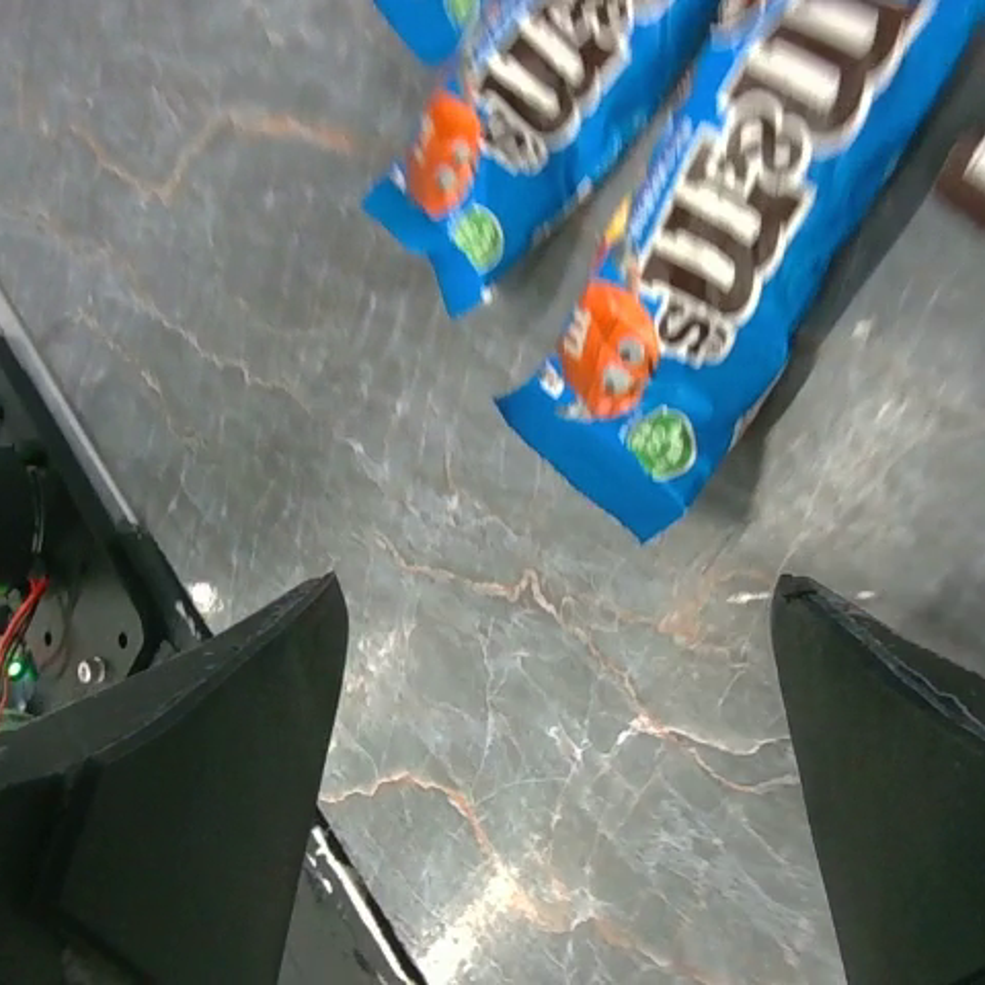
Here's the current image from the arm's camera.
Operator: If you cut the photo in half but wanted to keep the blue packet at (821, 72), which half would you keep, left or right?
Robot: right
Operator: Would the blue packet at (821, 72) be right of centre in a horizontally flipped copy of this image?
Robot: no
